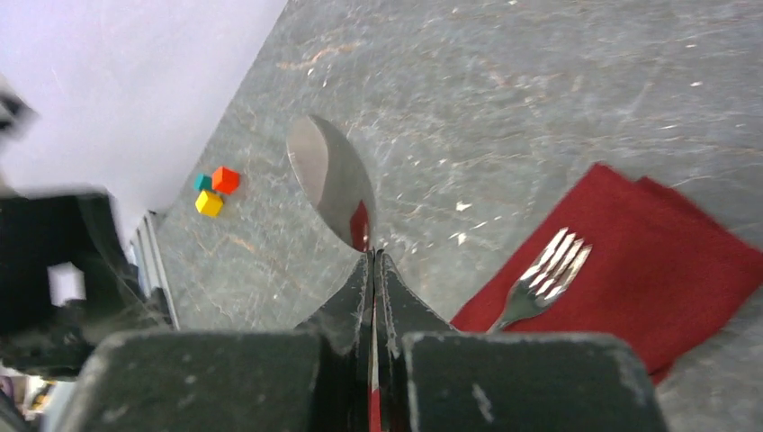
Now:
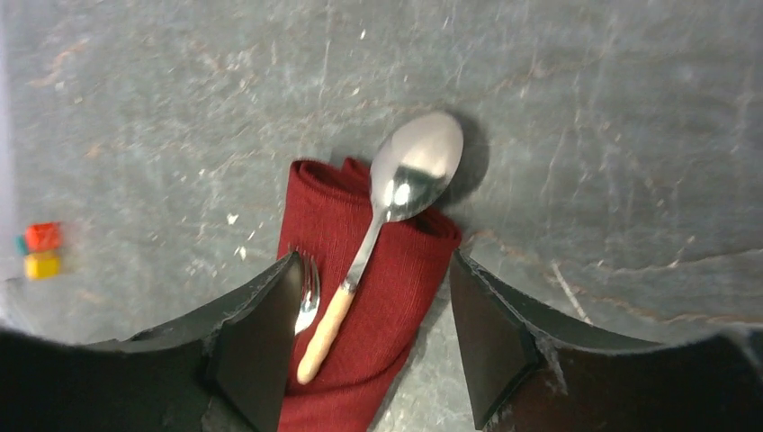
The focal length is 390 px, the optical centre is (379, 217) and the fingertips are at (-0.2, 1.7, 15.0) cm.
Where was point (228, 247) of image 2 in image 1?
[444, 229]
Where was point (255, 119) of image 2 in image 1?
[532, 129]
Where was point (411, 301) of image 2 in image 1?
[709, 313]
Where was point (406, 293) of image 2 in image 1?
[708, 304]
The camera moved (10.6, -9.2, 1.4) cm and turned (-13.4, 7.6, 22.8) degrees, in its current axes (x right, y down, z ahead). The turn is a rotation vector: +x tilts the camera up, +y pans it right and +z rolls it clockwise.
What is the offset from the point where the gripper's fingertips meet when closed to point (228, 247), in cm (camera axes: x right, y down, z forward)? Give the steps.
In image 1: (444, 229)
Lens distortion: small
Without the rotation = (444, 229) rotated by (13.4, -7.6, -22.8) degrees = (375, 123)
Shift in x = 375 - 228 = 147 px
Pixels from centre = 375 - 379 = -4 px
Depth = (focal length × move right - pixels from centre × move ahead) / shift = (390 × 10.6 - (-4) × 1.4) / 147 = (4134 - (-5.6)) / 147 = 4139.6 / 147 = 28.2 cm
Right of the camera = (x - centre x) × depth / focal length = (228 - 379) × 28.2 / 390 = -10.9 cm
Down from the camera = (y - centre y) × depth / focal length = (247 - 217) × 28.2 / 390 = 2.2 cm
Offset = (right, down, depth) - fingertips = (-10.9, 2.2, 28.2) - (-0.2, 1.7, 15.0) = (-10.7, 0.5, 13.2) cm
Between the fingers? no
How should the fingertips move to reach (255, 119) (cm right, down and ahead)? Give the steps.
In image 1: (532, 129)
Lens distortion: small
Without the rotation = (532, 129) rotated by (13.4, -7.6, -22.8) degrees = (421, -14)
Shift in x = 421 - 255 = 166 px
Pixels from centre = 421 - 379 = 42 px
Depth = (focal length × move right - pixels from centre × move ahead) / shift = (390 × 10.6 - 42 × 1.4) / 166 = (4134 - 58.8) / 166 = 4075.2 / 166 = 24.5 cm
Right of the camera = (x - centre x) × depth / focal length = (255 - 379) × 24.5 / 390 = -7.8 cm
Down from the camera = (y - centre y) × depth / focal length = (119 - 217) × 24.5 / 390 = -6.2 cm
Offset = (right, down, depth) - fingertips = (-7.8, -6.2, 24.5) - (-0.2, 1.7, 15.0) = (-7.6, -7.9, 9.5) cm
Between the fingers? no
